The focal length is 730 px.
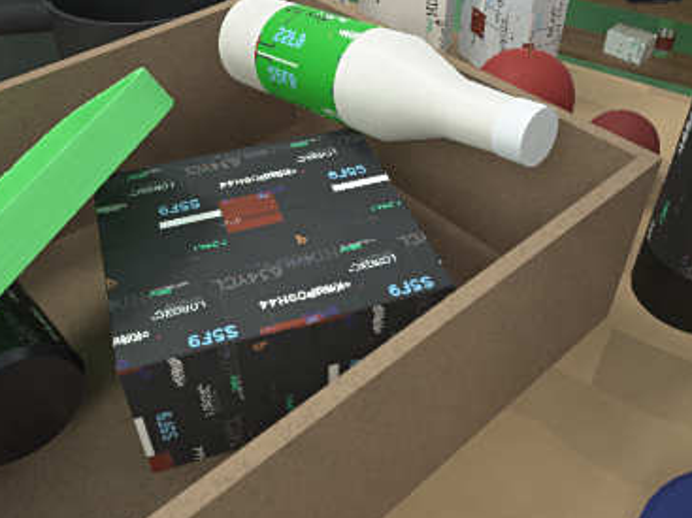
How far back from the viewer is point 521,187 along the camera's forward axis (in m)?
0.442

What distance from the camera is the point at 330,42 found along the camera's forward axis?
0.409m

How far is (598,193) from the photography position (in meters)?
0.348

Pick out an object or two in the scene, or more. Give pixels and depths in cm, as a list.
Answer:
- bottle (376, 80): 38.5 cm

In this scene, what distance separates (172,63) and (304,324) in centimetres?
24.7

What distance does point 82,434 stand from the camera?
1.284 ft

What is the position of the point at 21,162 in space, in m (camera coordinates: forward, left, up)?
(0.399, 0.176, 0.053)

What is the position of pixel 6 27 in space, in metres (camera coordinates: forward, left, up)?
(0.545, 0.253, 0.173)

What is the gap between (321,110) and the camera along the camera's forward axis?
1.408ft

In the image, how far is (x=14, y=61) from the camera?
989mm

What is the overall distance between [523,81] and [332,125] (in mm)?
145

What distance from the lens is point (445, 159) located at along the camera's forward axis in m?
0.482

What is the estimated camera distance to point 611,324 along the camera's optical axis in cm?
44.6
